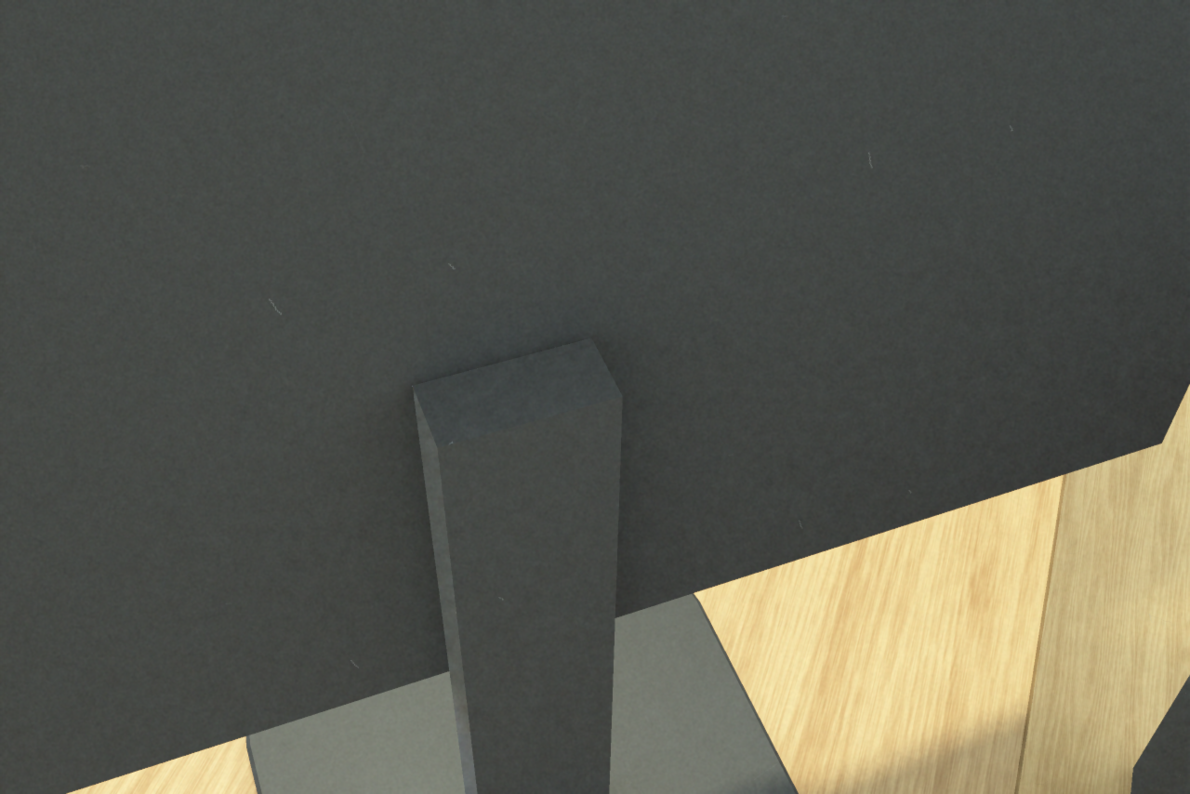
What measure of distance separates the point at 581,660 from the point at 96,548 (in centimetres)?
17.4

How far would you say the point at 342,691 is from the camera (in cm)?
50.7

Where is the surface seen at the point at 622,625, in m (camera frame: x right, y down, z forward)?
(0.013, 0.108, 0.669)

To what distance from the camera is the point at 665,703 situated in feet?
2.104

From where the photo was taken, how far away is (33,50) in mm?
294

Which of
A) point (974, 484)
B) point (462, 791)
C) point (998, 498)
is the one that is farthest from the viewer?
point (998, 498)

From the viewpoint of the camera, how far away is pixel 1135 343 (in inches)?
21.08

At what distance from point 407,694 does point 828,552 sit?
22.1 cm

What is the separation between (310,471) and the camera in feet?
1.370

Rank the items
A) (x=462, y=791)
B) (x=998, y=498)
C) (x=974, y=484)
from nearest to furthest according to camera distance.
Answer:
(x=974, y=484), (x=462, y=791), (x=998, y=498)

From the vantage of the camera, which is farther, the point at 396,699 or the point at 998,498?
the point at 998,498

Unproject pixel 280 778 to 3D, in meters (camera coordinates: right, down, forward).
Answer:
(-0.137, 0.166, 0.615)

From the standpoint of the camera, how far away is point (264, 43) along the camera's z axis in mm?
313

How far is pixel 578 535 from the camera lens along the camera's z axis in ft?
1.456

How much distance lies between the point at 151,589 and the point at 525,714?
14.9 cm

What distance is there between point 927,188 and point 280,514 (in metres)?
0.219

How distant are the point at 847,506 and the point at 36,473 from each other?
0.297 m

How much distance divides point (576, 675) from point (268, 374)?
18.1cm

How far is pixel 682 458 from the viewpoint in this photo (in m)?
0.482

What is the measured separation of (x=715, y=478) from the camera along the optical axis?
497 mm

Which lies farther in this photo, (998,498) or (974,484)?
(998,498)

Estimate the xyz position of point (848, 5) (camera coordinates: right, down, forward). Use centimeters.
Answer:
(6.6, -10.2, 36.6)
